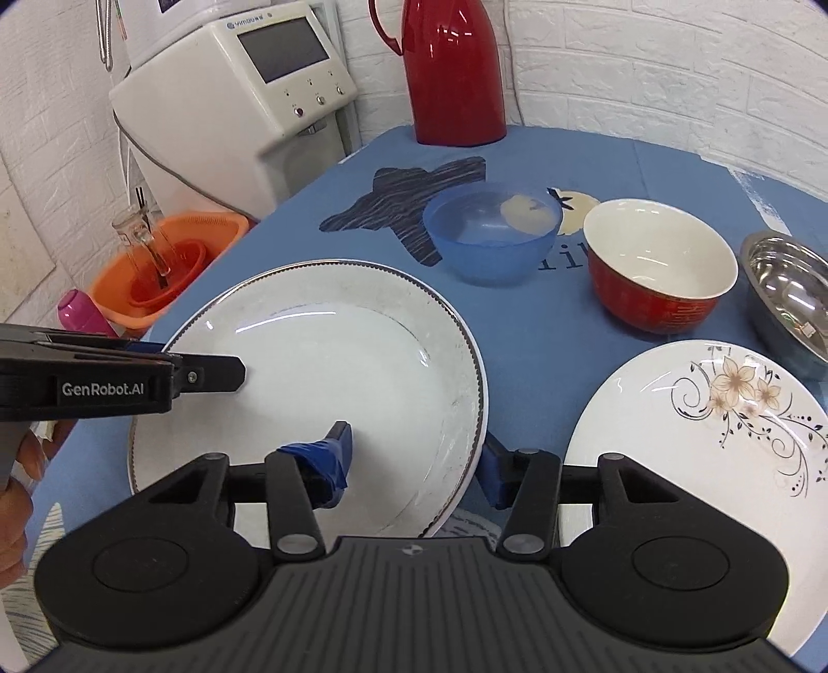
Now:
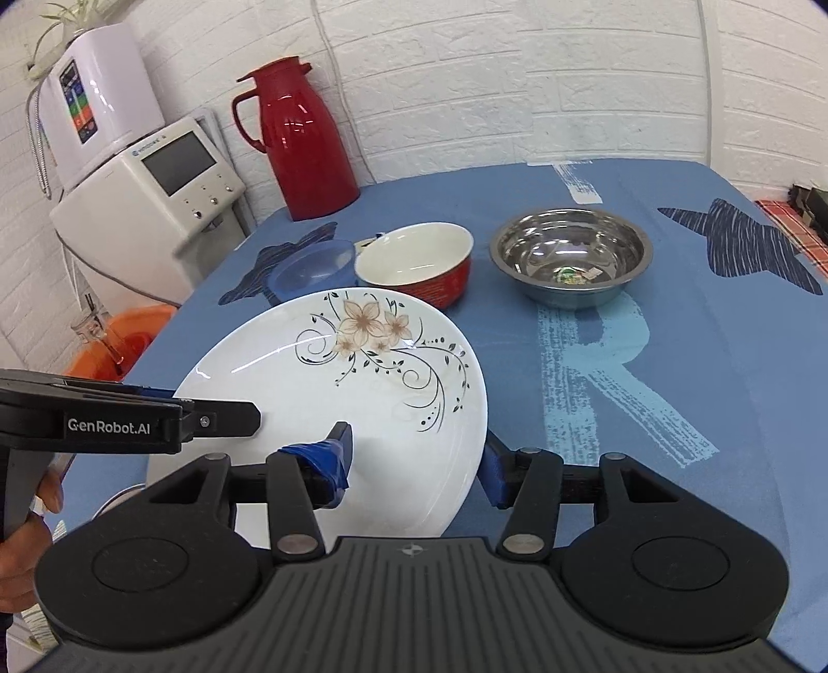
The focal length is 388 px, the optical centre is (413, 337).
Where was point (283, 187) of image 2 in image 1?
[415, 101]
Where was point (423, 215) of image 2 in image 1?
[602, 181]
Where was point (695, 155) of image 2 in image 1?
out of view
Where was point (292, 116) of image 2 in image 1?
[447, 22]
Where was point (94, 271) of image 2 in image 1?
[151, 161]
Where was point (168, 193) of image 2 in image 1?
[265, 79]
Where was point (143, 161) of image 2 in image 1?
[239, 36]
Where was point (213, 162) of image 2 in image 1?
[326, 56]
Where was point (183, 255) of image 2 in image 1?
[269, 158]
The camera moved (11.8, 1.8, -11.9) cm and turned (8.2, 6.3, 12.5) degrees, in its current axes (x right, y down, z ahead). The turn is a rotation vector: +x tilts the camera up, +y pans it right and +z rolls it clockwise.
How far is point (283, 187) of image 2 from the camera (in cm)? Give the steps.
In image 1: (415, 101)
Lens distortion: too large to triangulate
Estimated depth ~ 62.8 cm
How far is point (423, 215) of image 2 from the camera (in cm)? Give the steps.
In image 1: (602, 181)
Lens distortion: too large to triangulate
Estimated depth ~ 53.2 cm
